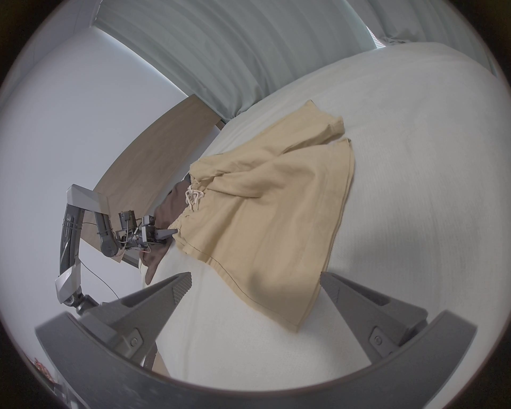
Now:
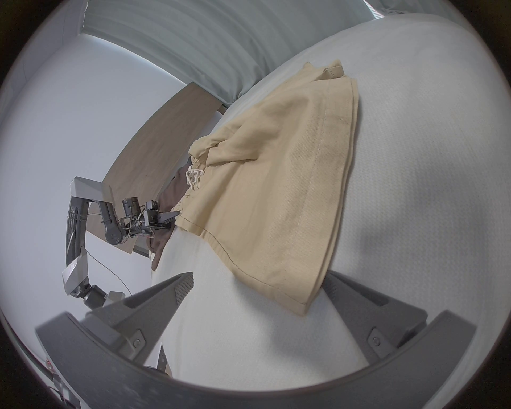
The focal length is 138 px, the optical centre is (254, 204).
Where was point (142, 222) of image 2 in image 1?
[139, 237]
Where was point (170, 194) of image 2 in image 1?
[168, 210]
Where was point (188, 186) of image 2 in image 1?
[187, 205]
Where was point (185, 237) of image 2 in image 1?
[187, 259]
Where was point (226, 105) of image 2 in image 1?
[224, 121]
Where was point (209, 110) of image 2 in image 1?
[207, 124]
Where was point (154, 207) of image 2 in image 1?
[151, 223]
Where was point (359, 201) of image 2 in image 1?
[340, 256]
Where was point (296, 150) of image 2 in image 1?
[300, 215]
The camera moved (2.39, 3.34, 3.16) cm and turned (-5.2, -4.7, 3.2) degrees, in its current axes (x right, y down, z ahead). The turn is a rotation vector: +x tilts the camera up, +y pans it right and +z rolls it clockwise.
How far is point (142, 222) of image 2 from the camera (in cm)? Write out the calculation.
Match in image 1: (139, 237)
Lens distortion: too large to triangulate
Depth by eye ≈ 35.2 cm
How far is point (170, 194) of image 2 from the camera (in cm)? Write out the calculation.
Match in image 1: (168, 210)
Lens distortion: too large to triangulate
Depth by eye ≈ 46.7 cm
